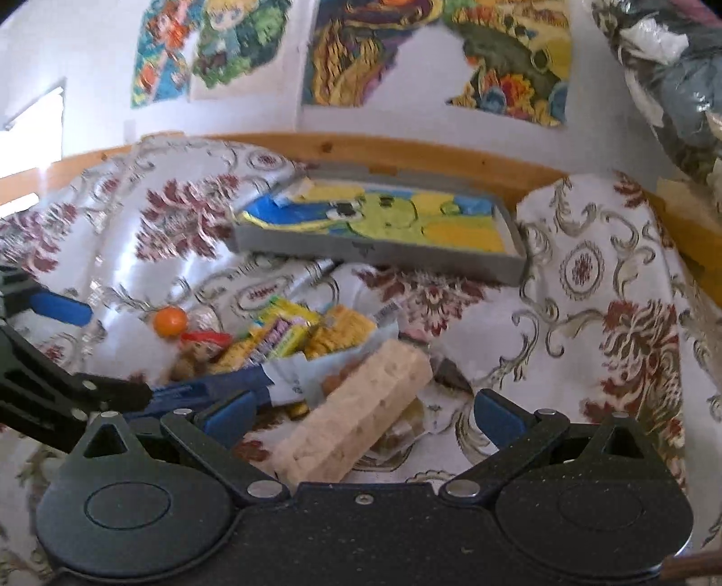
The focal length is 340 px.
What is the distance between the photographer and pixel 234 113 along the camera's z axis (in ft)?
2.06

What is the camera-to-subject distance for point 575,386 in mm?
238

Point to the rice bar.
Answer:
(357, 414)

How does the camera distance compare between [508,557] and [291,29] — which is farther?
[291,29]

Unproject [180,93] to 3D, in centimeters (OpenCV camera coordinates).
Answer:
(-46.4, -54.5, 62.0)

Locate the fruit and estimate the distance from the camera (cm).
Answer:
[169,320], 30.0 cm

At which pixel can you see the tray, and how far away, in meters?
(375,252), 0.369 meters

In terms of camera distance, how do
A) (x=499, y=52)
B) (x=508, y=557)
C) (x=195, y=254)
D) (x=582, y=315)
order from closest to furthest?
1. (x=508, y=557)
2. (x=582, y=315)
3. (x=195, y=254)
4. (x=499, y=52)

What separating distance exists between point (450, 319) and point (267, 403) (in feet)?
0.60

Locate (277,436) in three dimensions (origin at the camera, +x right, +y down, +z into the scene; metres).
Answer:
(-0.062, 0.089, 0.221)

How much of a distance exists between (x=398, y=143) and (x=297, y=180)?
0.19 m

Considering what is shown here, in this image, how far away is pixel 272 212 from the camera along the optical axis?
46.4 cm

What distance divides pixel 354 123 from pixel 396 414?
59.0cm

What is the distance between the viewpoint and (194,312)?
33.3 centimetres

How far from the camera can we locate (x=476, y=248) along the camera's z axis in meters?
0.43

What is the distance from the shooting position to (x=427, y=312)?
327 mm

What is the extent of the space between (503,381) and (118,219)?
490 mm

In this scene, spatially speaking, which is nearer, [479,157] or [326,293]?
[326,293]

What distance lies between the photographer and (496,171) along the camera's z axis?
526mm

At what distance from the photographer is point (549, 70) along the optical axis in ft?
1.51
